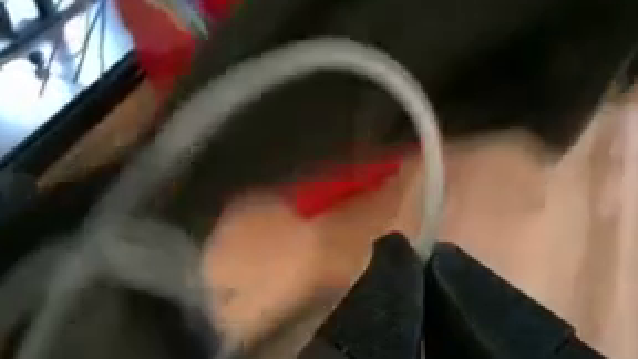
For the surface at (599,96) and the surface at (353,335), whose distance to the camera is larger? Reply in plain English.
The surface at (599,96) is further away.

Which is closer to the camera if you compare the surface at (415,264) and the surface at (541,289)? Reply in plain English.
Pretty sure it's the surface at (415,264).

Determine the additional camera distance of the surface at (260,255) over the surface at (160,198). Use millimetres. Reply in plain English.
331 millimetres, approximately.

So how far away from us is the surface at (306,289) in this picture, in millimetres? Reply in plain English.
Roughly 416 millimetres.

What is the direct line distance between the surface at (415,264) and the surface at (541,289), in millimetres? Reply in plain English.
About 323 millimetres apart.

